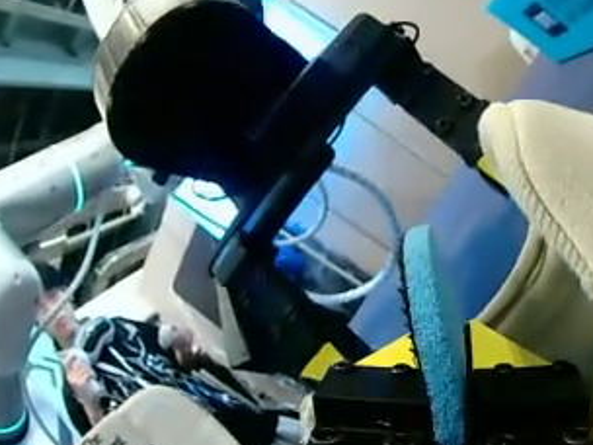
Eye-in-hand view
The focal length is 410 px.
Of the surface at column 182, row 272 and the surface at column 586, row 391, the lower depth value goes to the surface at column 586, row 391.
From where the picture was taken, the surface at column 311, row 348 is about 16 cm away.
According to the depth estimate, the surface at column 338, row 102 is 15 cm from the camera.
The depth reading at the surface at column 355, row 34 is 15 cm.
